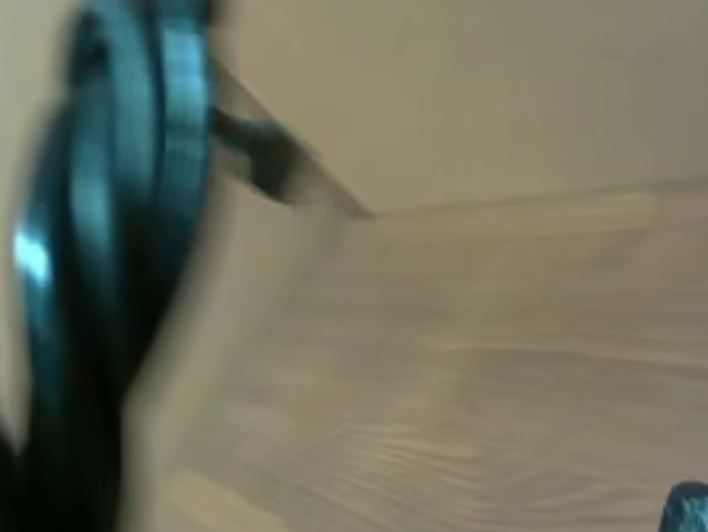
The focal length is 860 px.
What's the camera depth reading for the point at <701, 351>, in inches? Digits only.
22.8

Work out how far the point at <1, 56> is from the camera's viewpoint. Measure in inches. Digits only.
37.2

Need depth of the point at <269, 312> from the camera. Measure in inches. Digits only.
43.8

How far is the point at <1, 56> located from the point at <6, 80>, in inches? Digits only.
1.1

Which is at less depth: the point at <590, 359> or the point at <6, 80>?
point at <590, 359>

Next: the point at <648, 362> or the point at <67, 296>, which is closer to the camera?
point at <67, 296>

